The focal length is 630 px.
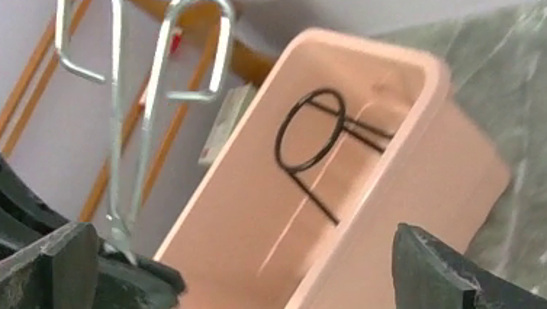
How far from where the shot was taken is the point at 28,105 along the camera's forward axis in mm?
715

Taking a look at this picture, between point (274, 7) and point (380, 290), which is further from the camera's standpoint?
point (274, 7)

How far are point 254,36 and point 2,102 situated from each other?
35.5 centimetres

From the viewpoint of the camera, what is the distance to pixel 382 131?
24.82 inches

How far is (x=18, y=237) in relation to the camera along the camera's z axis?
28.7 centimetres

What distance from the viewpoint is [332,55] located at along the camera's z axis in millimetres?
560

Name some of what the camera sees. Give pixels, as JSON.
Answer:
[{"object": "black tripod ring", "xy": [317, 141]}]

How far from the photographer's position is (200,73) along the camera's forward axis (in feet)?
2.621

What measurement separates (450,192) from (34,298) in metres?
0.395

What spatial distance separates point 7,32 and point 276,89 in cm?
35.2

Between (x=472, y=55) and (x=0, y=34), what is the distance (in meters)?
0.526

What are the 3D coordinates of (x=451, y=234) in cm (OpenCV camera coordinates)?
(13.9, 6.2, 49.1)

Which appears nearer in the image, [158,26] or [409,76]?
[409,76]

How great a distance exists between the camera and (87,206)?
29.64 inches

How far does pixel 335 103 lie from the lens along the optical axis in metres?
0.611

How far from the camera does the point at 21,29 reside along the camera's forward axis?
2.434 feet

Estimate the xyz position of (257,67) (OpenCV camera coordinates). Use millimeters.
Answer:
(-21, -116, 840)

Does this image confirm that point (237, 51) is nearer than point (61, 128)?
No
